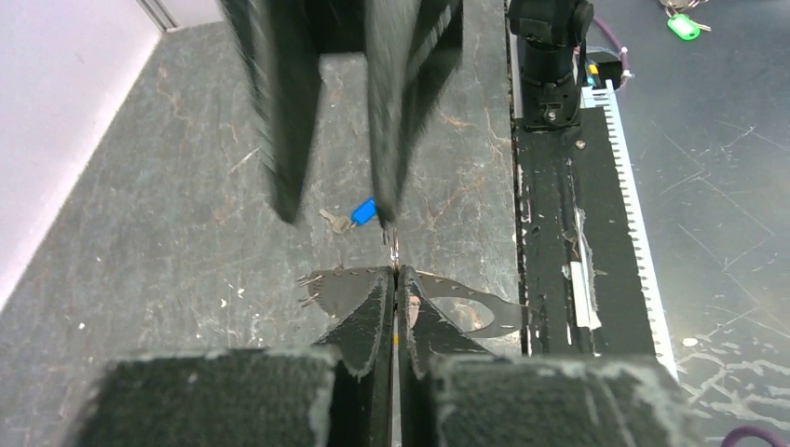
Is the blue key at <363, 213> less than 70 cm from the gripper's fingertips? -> yes
